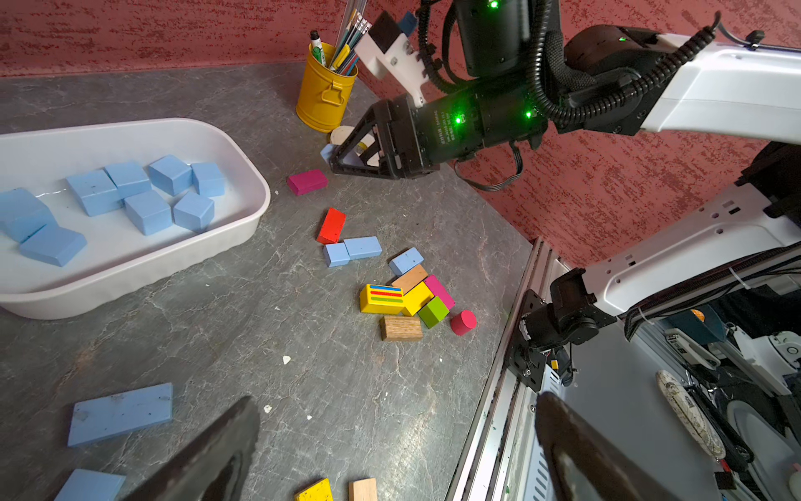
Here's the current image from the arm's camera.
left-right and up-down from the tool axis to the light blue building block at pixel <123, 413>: Left 0.225 meters, then down 0.129 meters
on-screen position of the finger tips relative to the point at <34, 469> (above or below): Above
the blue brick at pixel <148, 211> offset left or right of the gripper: Left 0.271 meters
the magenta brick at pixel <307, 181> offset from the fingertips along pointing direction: 0.395 meters
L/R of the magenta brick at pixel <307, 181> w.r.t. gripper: Left
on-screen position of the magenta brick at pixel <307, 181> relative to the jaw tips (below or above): Above
